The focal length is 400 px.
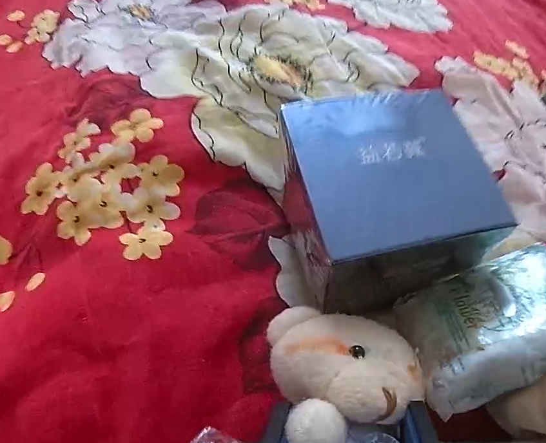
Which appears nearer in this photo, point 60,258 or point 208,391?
point 208,391

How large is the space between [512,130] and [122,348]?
26.1 centimetres

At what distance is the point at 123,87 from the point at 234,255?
0.14m

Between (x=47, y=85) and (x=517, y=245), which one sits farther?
(x=47, y=85)

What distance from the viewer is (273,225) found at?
0.656 feet

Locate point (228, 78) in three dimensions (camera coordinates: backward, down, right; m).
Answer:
(-0.237, -0.090, -0.030)

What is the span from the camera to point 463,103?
235mm

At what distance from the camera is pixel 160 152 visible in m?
0.21

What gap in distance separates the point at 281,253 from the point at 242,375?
0.207 ft

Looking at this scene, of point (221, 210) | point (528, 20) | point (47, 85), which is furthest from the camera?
point (528, 20)

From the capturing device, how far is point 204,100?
0.23m

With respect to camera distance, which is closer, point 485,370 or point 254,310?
point 485,370

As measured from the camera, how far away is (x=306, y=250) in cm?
16.0

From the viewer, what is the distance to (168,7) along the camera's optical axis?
0.29m

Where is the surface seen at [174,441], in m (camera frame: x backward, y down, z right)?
(-0.137, 0.084, -0.043)

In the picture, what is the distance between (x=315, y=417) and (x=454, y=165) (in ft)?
0.34

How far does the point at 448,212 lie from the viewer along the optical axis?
0.423 feet

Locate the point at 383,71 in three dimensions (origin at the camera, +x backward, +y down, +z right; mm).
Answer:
(-245, -103, 68)

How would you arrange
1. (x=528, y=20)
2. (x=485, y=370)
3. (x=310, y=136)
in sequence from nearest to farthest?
1. (x=485, y=370)
2. (x=310, y=136)
3. (x=528, y=20)

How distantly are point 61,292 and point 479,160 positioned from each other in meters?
0.19

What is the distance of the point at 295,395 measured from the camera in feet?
0.38

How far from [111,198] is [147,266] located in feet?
0.15

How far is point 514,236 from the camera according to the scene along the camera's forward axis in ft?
0.62
